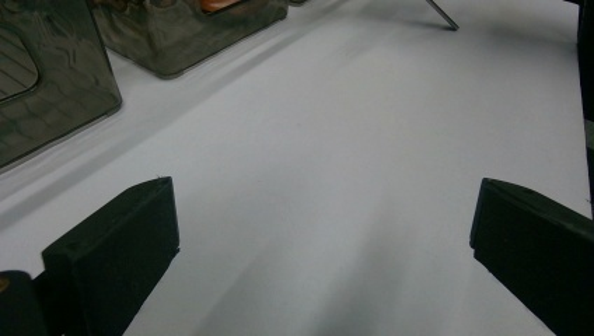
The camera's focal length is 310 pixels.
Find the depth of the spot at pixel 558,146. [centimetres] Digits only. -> 21.4
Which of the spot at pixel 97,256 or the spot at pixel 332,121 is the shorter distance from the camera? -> spot at pixel 97,256
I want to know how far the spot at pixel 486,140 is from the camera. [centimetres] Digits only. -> 20.8
